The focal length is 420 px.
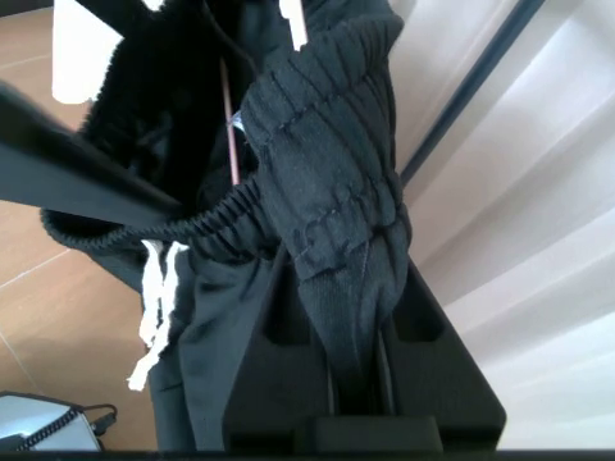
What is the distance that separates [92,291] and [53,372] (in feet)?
0.788

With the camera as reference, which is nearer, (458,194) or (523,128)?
(523,128)

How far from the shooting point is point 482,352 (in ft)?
3.673

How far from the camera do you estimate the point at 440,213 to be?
3.053 ft

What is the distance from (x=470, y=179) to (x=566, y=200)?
0.567ft

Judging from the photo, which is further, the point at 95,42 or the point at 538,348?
the point at 538,348

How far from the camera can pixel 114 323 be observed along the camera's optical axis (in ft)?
3.888

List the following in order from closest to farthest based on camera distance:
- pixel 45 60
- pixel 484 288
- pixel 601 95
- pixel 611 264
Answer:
pixel 601 95
pixel 611 264
pixel 484 288
pixel 45 60

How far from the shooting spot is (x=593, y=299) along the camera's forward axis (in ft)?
2.624

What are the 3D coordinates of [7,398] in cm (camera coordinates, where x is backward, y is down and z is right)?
(-86.5, 35.9, -63.9)

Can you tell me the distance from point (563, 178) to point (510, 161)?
0.089m

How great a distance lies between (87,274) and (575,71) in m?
1.278

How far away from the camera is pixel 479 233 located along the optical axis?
886 millimetres

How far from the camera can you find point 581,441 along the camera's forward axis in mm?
1093

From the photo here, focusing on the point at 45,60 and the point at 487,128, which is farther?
the point at 45,60

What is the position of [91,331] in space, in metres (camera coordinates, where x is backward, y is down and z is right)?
(-1.156, 0.284, -0.607)

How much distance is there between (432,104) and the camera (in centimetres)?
78.1

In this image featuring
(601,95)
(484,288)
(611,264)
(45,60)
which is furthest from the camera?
(45,60)

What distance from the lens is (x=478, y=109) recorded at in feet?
2.387

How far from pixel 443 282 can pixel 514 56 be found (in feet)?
1.897

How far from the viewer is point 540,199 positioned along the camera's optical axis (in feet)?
2.456

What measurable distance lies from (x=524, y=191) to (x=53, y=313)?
1.216 meters

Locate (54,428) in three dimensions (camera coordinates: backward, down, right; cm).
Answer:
(-84.2, 41.0, -52.3)
